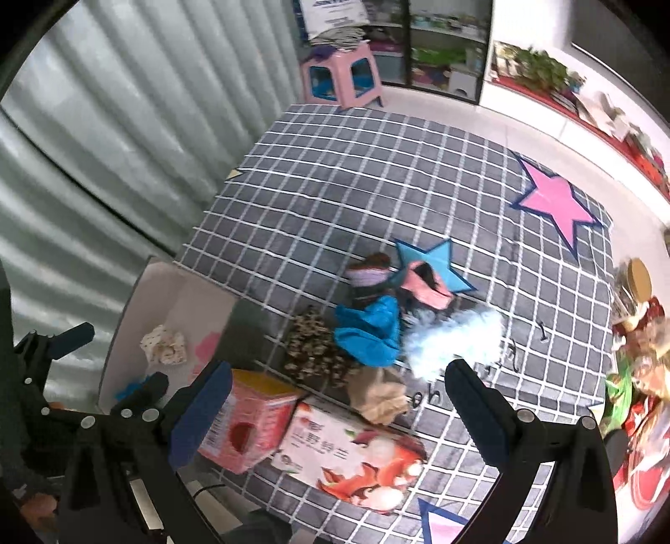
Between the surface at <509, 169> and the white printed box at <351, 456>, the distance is 0.519 m.
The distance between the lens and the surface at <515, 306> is 0.302 m.
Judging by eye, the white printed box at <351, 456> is 0.223 m from the camera.
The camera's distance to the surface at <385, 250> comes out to 0.365 m.
